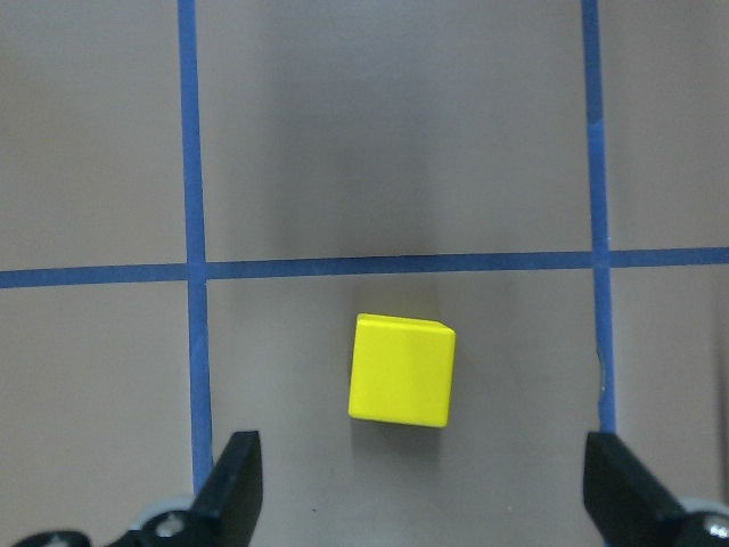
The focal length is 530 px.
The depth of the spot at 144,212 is 32.3 centimeters.
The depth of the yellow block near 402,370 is 27.6 centimeters.
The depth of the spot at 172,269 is 32.4 centimeters.
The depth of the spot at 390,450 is 32.8 centimeters.
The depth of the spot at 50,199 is 32.1 centimeters.
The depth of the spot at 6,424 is 32.3 centimeters.
